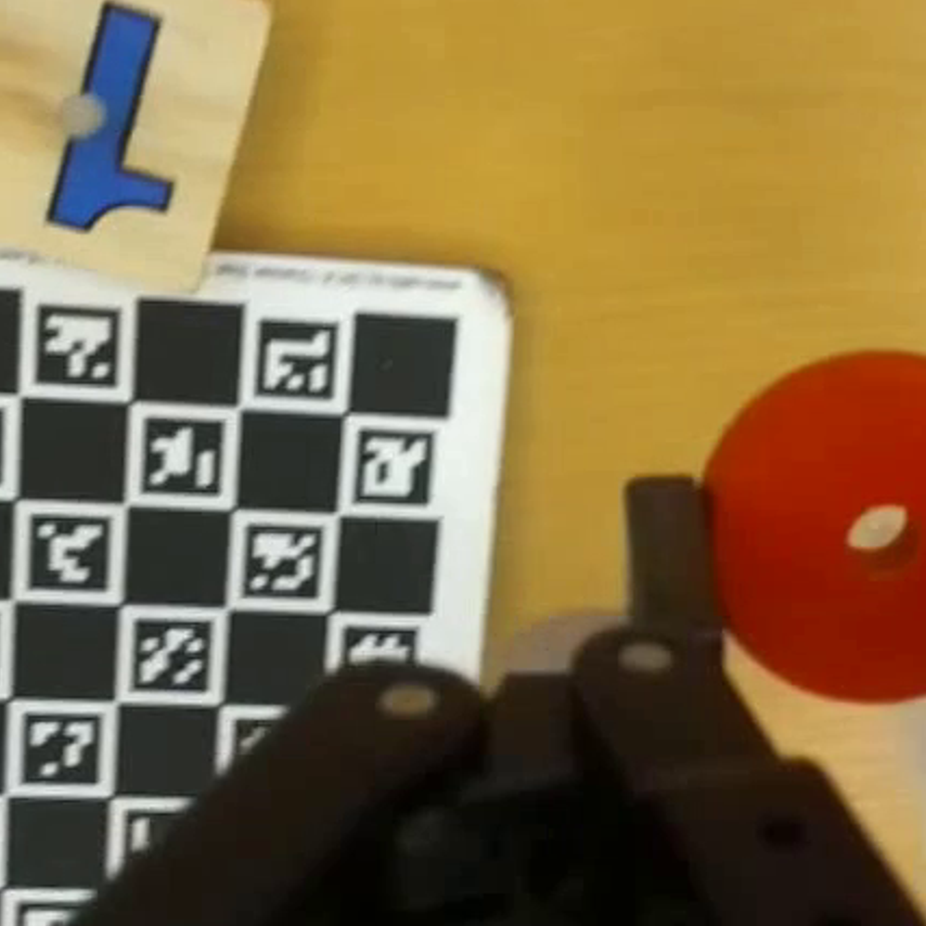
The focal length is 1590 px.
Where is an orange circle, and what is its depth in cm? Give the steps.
Location: (809, 530)
Edge pixels: (867, 352), (902, 702)
Size in the image = sqrt((902 - 867)^2 + (702 - 352)^2) = 352 px
True size ≈ 3.6 cm
Depth = focal length * true size / size in the image = 1590 * 3.6 / 352 = 16.3 cm
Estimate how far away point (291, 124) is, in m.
0.295
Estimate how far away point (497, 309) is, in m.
0.303
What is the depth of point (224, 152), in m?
0.278
